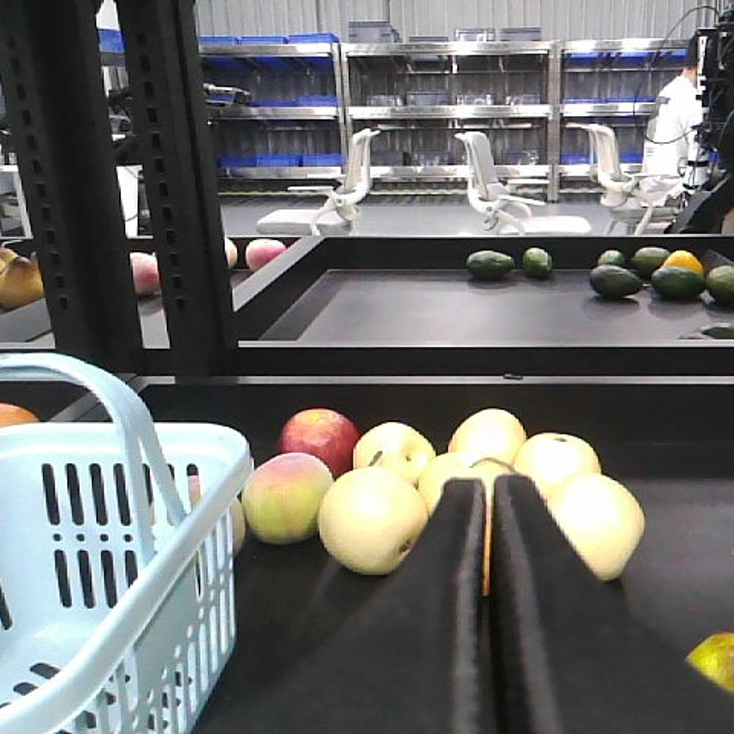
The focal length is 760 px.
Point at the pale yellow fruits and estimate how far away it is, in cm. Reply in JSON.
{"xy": [372, 520], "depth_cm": 57.8}
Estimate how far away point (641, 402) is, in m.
0.814
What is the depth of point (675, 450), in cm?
80.8
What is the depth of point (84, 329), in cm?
85.5
